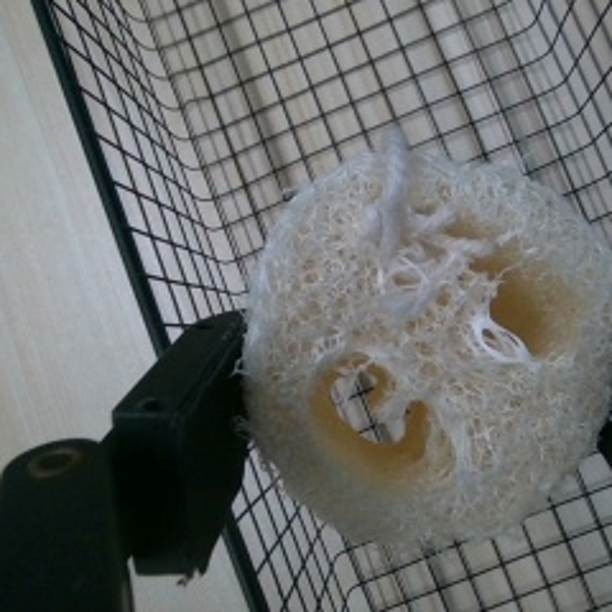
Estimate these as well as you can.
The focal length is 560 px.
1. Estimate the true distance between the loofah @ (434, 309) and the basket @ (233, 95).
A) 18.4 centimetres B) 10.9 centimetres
A
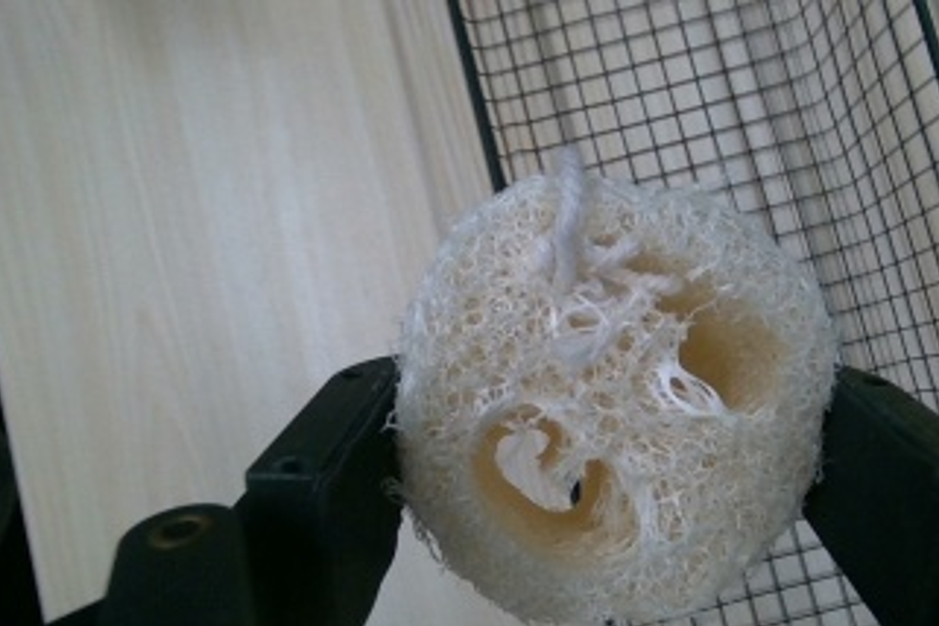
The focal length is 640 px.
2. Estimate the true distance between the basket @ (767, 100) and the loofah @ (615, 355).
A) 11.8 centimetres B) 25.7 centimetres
B
